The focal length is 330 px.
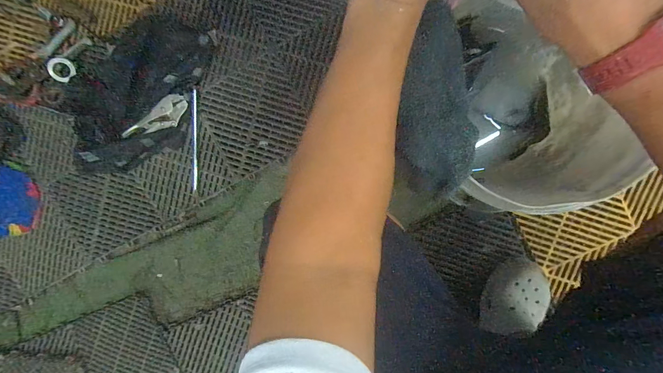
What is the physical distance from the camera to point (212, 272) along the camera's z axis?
0.739 meters

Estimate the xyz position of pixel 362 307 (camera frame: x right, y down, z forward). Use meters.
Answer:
(0.022, 0.086, 0.232)

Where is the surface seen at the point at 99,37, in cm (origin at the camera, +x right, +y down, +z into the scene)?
(-47.5, -30.6, 67.0)

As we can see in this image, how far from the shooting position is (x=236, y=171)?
27.13 inches

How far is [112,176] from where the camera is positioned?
0.698 metres

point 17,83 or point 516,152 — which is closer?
point 516,152

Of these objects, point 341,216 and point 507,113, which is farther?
point 507,113

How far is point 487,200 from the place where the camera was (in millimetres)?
380

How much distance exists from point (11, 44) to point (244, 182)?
55.8 cm

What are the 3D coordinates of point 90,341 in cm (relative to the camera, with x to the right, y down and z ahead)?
(-55.3, 35.6, 73.8)

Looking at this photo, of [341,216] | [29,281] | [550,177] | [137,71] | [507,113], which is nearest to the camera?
[341,216]

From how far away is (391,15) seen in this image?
272mm

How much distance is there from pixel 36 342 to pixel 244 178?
2.064 feet

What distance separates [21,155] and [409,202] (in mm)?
824

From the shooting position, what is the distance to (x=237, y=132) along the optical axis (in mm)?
683

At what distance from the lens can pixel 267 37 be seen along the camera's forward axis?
0.662 metres

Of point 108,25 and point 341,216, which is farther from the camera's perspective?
point 108,25

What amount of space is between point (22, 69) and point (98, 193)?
0.946ft

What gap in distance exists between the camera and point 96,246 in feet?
2.350

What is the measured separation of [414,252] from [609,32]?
0.530m

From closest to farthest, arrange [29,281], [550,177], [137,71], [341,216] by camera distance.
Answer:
1. [341,216]
2. [550,177]
3. [137,71]
4. [29,281]

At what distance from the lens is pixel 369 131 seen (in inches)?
10.46

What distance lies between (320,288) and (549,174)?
42.0 cm
